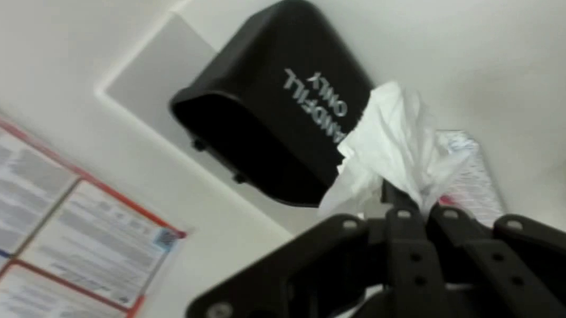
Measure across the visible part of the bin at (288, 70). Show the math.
Physical size ≈ 19.6 cm
Edge pixels: (228, 169), (346, 46)
Size in pixels = sqrt((346 - 228)^2 + (169 - 46)^2) = 170 px
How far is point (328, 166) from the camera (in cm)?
38.0
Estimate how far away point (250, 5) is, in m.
0.46
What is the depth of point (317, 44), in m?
0.41
